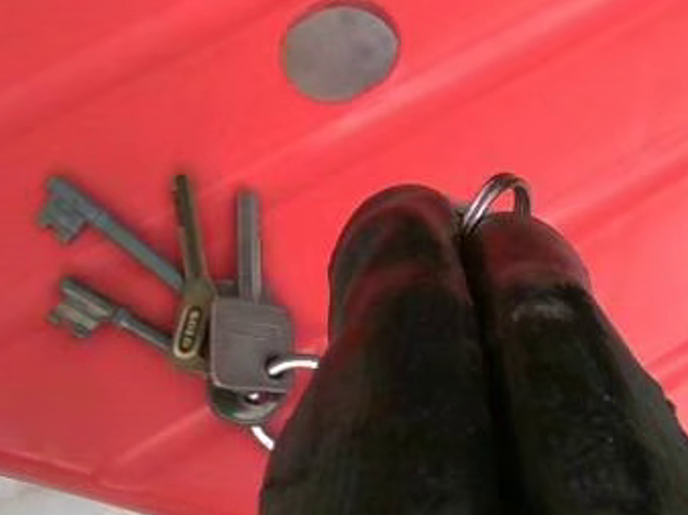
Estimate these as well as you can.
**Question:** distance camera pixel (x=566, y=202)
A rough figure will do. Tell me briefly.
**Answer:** 22cm or so.

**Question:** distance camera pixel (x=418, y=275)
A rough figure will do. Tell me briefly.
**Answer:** 7cm or so.

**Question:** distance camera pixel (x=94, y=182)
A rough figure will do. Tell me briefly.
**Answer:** 22cm or so.

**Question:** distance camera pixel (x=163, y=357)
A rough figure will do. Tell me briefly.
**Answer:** 22cm or so.

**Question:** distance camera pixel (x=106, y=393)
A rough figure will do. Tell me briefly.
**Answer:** 22cm or so.

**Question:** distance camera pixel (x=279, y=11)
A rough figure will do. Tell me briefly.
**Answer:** 23cm or so.

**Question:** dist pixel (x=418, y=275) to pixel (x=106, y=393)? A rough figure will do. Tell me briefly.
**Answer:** 17cm

